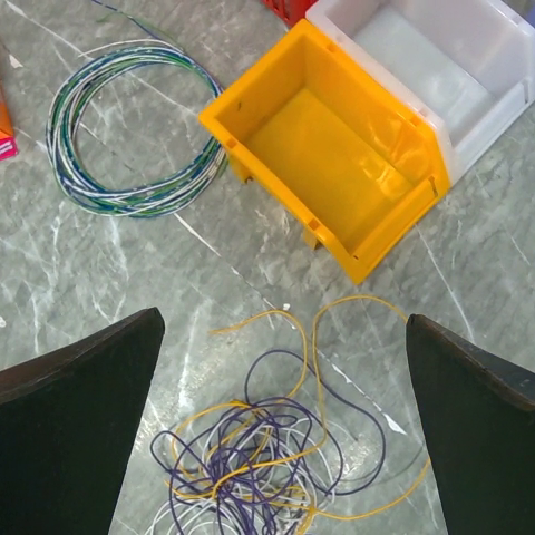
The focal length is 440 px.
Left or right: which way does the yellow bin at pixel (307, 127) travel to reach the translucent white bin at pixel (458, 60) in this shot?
right
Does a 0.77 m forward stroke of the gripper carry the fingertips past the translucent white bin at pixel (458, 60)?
yes
